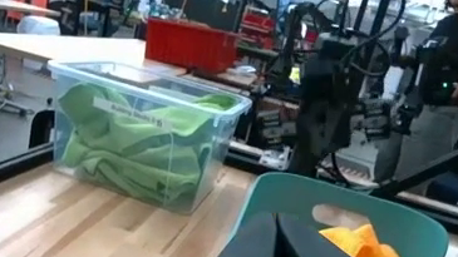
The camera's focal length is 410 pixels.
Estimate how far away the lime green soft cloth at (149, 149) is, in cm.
56.3
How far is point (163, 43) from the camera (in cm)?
211.8
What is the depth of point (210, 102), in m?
0.633
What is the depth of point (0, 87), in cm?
357.5
